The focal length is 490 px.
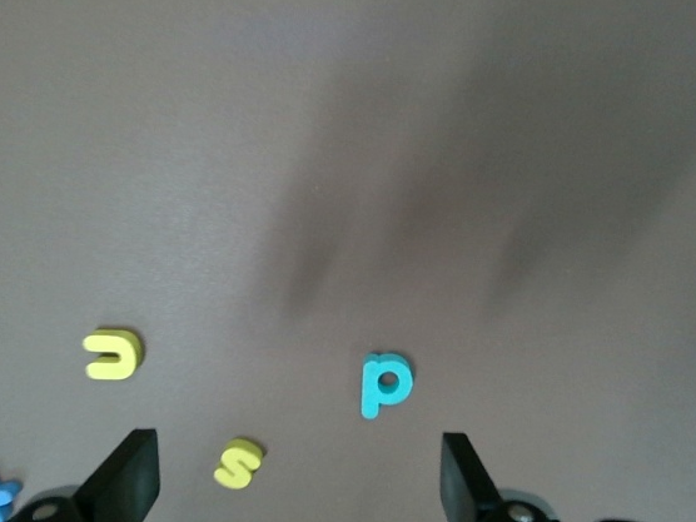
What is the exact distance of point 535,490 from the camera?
0.854 ft

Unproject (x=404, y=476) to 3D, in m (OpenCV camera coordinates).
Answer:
(0.030, 0.115, 0.257)

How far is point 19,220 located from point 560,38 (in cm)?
25.7

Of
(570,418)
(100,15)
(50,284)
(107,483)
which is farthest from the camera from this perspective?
(570,418)

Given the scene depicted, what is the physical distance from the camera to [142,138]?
0.704 ft

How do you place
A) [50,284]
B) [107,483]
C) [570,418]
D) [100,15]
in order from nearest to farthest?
1. [107,483]
2. [100,15]
3. [50,284]
4. [570,418]

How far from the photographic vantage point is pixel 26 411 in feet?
0.805

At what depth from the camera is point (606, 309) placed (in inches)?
9.32

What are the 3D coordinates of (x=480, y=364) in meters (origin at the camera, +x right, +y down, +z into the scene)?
(0.066, 0.052, 0.243)

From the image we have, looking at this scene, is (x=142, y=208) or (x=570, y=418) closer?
(x=142, y=208)

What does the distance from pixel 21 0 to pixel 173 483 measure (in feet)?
0.791

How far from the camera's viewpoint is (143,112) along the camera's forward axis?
0.212m

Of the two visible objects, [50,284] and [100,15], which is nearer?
[100,15]

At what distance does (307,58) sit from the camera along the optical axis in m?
0.208

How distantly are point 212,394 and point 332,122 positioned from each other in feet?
0.482

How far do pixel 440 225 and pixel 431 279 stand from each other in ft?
0.085

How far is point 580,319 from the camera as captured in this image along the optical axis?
9.37 inches

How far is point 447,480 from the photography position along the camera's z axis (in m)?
0.138

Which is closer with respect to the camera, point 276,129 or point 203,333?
point 276,129

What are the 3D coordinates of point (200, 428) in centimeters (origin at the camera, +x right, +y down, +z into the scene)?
(-7.7, 8.8, 24.9)

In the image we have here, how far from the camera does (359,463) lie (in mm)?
255

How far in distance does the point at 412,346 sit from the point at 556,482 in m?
0.113

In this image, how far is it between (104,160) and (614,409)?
0.278 metres
